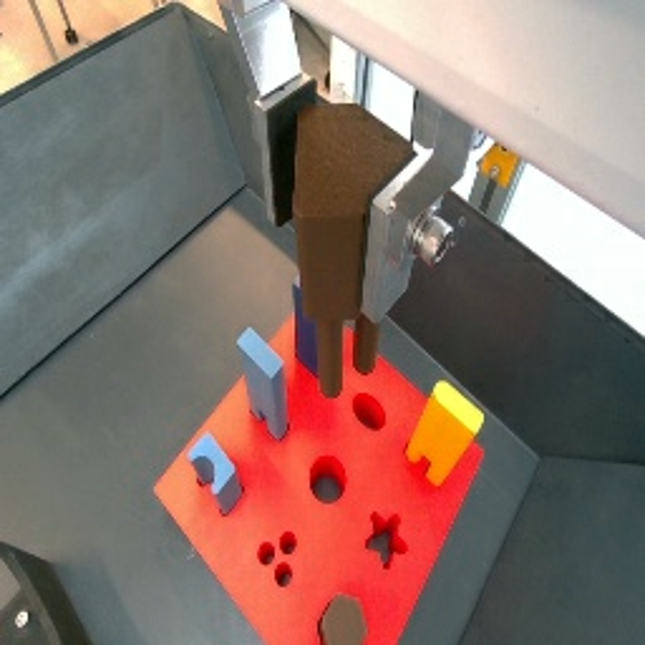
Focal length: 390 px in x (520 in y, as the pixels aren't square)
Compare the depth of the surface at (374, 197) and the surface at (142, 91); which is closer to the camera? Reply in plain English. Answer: Of the surface at (374, 197) and the surface at (142, 91), the one in front from the camera's view is the surface at (374, 197).
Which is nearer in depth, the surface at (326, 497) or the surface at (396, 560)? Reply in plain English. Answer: Between the surface at (326, 497) and the surface at (396, 560), the lens is nearest to the surface at (396, 560).
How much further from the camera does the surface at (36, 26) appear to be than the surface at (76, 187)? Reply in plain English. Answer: The surface at (36, 26) is more remote from the camera than the surface at (76, 187) by 160.3 cm.
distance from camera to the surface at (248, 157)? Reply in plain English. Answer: The image puts the surface at (248, 157) at a depth of 58.0 cm.
